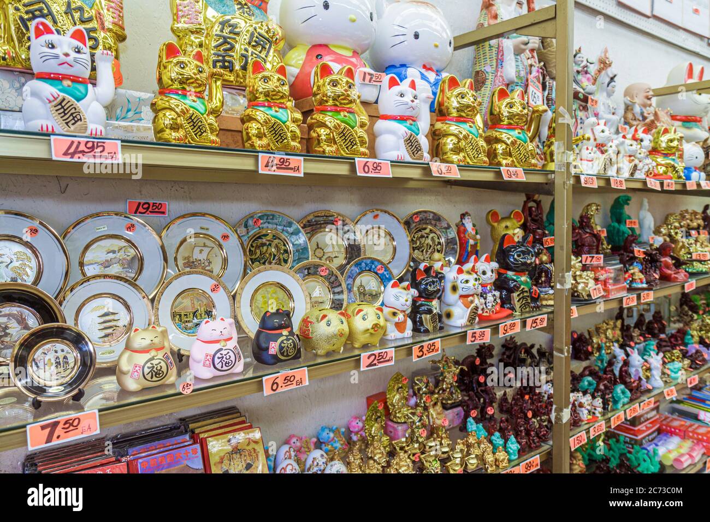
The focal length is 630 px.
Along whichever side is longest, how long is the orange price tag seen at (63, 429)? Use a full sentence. Tip to tip, the orange price tag seen at (63, 429) measures about 0.100 m.
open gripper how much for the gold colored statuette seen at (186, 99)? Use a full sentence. The width across the gold colored statuette seen at (186, 99) works out to 0.114 m.
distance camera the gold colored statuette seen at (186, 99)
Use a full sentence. The gold colored statuette seen at (186, 99) has a depth from the camera of 0.999 m.
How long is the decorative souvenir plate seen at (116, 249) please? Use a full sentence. Judging from the image, the decorative souvenir plate seen at (116, 249) is about 0.192 m long.
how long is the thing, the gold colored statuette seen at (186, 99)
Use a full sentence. Measured end to end, the gold colored statuette seen at (186, 99) is approximately 0.165 m.
